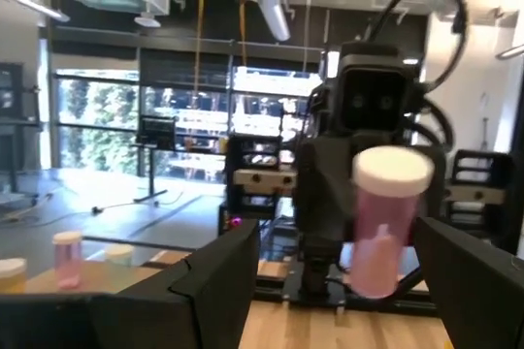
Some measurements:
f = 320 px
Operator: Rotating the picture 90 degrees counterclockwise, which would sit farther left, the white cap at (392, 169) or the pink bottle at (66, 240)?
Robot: The white cap
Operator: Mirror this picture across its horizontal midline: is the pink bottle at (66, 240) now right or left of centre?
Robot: Left
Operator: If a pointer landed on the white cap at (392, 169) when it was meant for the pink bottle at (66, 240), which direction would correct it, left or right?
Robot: Left
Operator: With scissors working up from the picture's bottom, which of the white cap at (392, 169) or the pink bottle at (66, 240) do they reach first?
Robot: The pink bottle
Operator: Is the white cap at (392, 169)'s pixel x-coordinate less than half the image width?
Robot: No
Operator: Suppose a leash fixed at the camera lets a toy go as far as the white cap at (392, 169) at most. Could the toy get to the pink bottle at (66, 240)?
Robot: No
